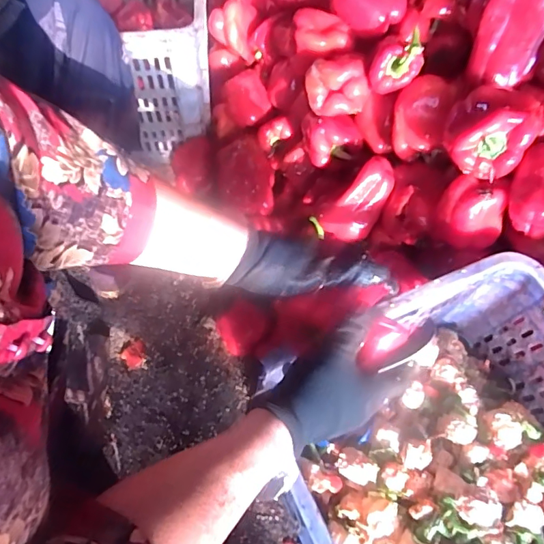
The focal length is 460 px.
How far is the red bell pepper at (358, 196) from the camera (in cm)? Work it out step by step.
Opposite edges: (392, 166), (324, 237)
True size ≈ 14.1 cm
Size in the image = sqrt((392 - 324)^2 + (237 - 166)^2) = 98 px
Depth = focal length * true size / size in the image = 460 * 14.1 / 98 = 66.2 cm
